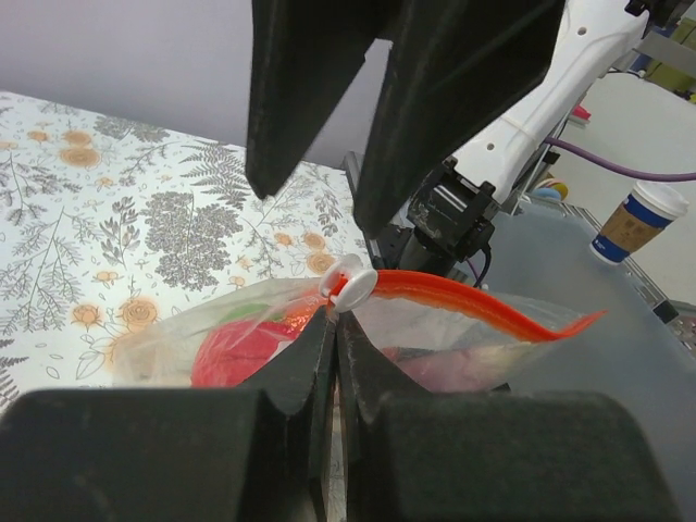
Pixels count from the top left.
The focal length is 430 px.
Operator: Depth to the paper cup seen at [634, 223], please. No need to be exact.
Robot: The paper cup seen at [634, 223] appears at a camera distance of 0.71m.
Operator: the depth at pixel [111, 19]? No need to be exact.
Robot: The distance between the lens and pixel [111, 19] is 0.53m.
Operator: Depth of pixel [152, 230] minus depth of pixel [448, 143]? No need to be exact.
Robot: The distance from the camera to pixel [152, 230] exceeds that to pixel [448, 143] by 0.32m.
